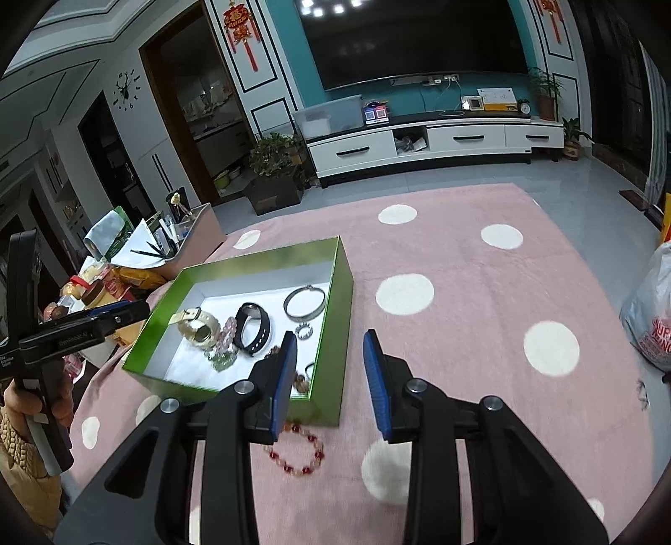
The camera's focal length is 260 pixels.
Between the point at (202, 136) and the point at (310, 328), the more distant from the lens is the point at (202, 136).
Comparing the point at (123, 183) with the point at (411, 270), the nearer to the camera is the point at (411, 270).
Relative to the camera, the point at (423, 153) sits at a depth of 158 cm.
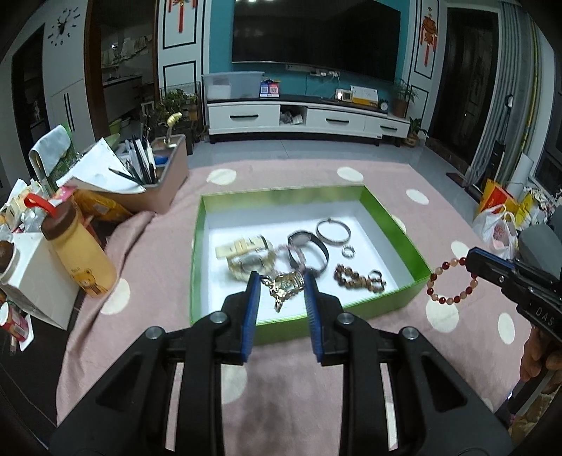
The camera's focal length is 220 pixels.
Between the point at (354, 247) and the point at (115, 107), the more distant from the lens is the point at (115, 107).
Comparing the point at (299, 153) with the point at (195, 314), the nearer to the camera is the point at (195, 314).
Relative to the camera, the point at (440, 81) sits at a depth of 173 cm.
